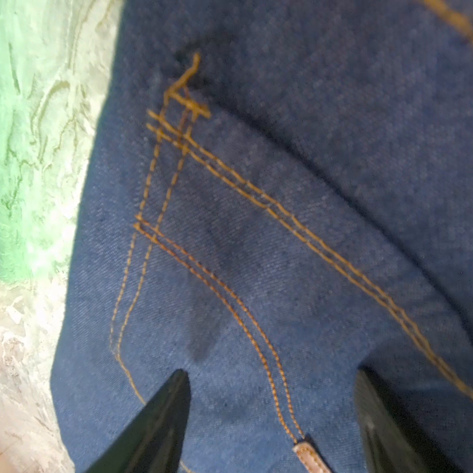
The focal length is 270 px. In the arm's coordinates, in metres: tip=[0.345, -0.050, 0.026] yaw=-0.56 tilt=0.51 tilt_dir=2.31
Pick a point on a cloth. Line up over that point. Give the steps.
Cloth: at (379, 184)
Where the gripper would land: (281, 365)
Gap right in the picture ≈ 0.027 m
Gap up in the picture ≈ 0.066 m
Picture right, in the arm's axes = (cos(yaw), sin(yaw)) = (cos(-0.56), sin(-0.56)) = (0.847, -0.531)
Picture up, in the arm's axes = (-sin(yaw), cos(yaw)) = (0.531, 0.847)
Move = gap right × picture right + gap up × picture up = 0.027 × (0.847, -0.531) + 0.066 × (0.531, 0.847) = (0.058, 0.042) m
Target = tip + move = (0.345, -0.050) + (0.058, 0.042) = (0.403, -0.008) m
Distance to move = √(0.058² + 0.042²) = 0.072 m
Lined up before the move (within 0.02 m)? 0.072 ≥ 0.02, so no
